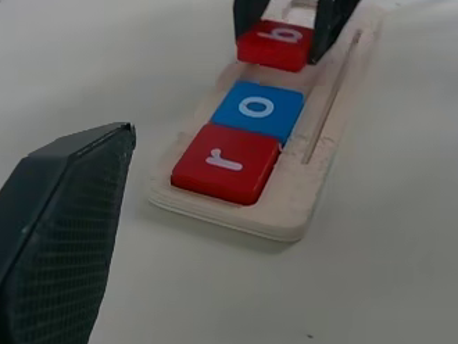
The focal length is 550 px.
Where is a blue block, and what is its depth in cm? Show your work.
Location: (261, 108)
Edges: (224, 98), (296, 120)
Size in pixels = √((296 - 224)² + (120 - 98)²) = 75 px
Actual size ≈ 3.0 cm
Distance = focal length · actual size / size in pixels = 550 · 3.0 / 75 = 22.0 cm
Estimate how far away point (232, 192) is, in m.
0.178
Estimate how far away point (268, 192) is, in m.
0.183
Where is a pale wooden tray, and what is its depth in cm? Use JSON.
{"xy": [329, 83], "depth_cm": 23.2}
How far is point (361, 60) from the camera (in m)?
0.245
